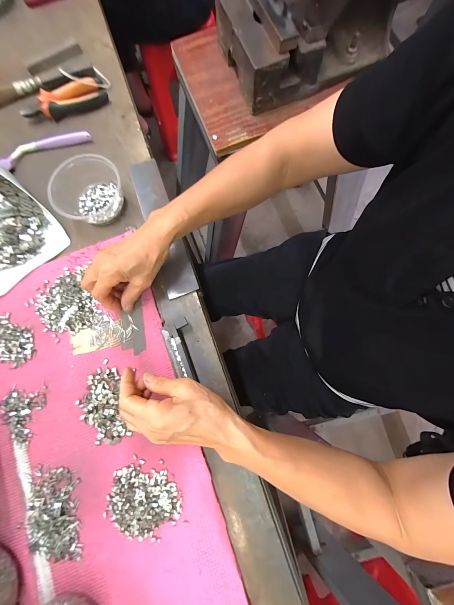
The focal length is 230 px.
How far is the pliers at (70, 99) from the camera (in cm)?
42.3
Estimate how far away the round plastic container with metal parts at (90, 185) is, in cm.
36.9
